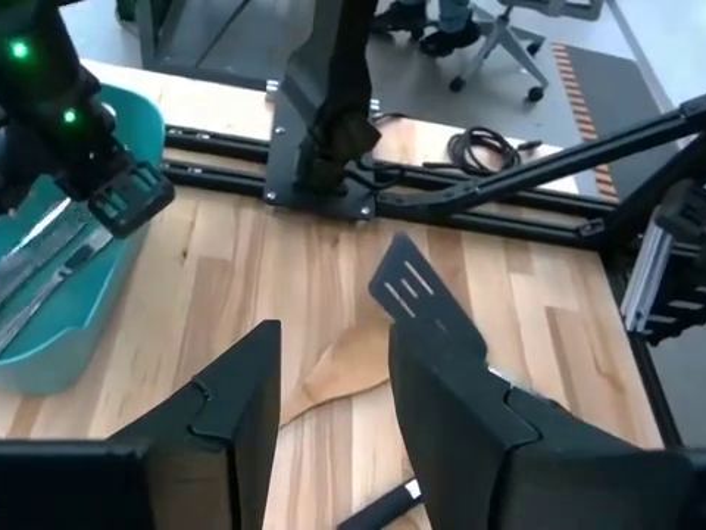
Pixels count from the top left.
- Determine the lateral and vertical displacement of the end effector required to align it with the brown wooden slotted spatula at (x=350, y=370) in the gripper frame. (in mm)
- 45 millimetres to the right / 194 millimetres down
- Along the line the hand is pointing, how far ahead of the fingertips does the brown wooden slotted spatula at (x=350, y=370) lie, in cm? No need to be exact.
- Roughly 30 centimetres
